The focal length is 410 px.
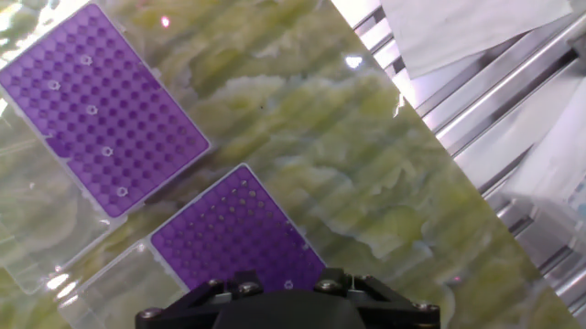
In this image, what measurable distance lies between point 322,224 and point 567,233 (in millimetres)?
188

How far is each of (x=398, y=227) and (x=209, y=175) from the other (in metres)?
0.153

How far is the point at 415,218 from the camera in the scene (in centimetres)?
32.4

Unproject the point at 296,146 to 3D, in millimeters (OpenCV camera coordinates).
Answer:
(0, -11, 320)

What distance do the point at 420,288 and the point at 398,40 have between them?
0.638ft

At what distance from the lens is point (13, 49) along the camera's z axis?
0.308m

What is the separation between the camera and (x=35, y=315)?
31.2 cm

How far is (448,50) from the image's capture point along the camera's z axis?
1.063ft

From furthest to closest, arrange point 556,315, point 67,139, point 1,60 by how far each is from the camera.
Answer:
1. point 556,315
2. point 1,60
3. point 67,139

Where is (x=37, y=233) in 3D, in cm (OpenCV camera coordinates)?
(-19.4, 5.4, 31.2)

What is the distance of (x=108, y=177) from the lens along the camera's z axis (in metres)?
0.269

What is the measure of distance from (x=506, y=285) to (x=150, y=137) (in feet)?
0.954

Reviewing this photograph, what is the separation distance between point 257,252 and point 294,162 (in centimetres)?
8.0

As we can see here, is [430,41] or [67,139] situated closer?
[67,139]

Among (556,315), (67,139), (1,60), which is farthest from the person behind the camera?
(556,315)

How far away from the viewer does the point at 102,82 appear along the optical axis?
0.268 m

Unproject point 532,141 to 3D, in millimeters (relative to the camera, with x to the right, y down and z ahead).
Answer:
(188, -16, 331)

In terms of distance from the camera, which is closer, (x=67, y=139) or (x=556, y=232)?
(x=67, y=139)

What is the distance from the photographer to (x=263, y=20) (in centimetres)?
31.6

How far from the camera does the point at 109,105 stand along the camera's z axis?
0.879ft

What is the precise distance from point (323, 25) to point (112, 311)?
0.271 m

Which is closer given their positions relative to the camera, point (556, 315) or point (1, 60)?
point (1, 60)

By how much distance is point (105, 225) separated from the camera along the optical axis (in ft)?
1.029
